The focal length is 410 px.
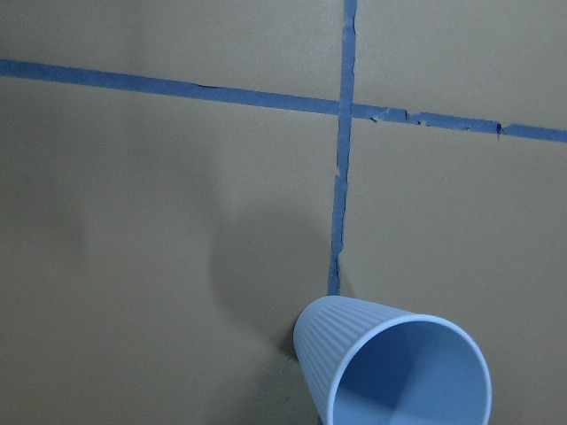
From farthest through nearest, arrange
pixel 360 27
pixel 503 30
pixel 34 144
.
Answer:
pixel 503 30 → pixel 360 27 → pixel 34 144

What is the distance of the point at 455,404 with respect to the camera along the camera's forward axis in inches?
8.26

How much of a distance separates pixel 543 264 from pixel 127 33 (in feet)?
1.153

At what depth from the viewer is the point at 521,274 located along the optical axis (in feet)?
1.071

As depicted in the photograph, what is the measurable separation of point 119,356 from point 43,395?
4.8cm

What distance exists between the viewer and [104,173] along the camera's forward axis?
256mm

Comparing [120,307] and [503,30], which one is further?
[503,30]

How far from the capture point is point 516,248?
325mm

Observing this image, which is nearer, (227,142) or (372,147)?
(227,142)

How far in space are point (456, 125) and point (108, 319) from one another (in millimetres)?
280

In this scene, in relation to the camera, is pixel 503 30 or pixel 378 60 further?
pixel 503 30

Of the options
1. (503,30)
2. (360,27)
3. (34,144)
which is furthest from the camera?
(503,30)

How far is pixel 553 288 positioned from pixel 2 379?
39.9cm

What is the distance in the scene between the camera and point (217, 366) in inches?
10.77

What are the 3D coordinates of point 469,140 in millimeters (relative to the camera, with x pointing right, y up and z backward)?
(142, 57, -314)

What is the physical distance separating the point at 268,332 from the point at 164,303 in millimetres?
72

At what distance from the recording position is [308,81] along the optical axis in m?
0.285

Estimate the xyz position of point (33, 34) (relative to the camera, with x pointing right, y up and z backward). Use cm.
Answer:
(-15.0, 10.8, -24.6)

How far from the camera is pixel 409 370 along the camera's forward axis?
0.238 m

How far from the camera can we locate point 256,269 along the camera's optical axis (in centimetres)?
27.9

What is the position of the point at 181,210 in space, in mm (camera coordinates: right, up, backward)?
(-66, 3, -267)

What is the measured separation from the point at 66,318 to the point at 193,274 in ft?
0.263

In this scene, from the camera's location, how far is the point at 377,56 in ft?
0.970
